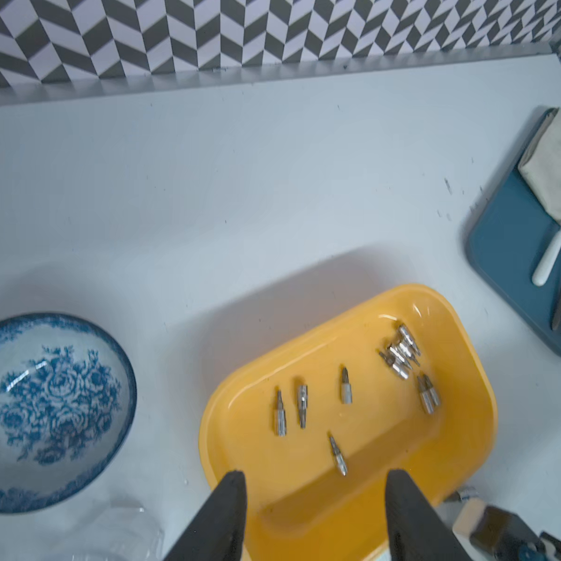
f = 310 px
Question for the scene: gripper goes 21 centimetres ahead in its facing direction — is the blue-patterned bowl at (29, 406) still beyond it? Return a boolean.
false
If the hand keeps moving straight where it points, how far until the fingertips are level with the shallow yellow plastic storage box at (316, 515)?
10.4 centimetres
in gripper-cam coordinates, is the shallow yellow plastic storage box an up move or a down move?
down
Do I correct left or right to get aligned with the shallow yellow plastic storage box?
right
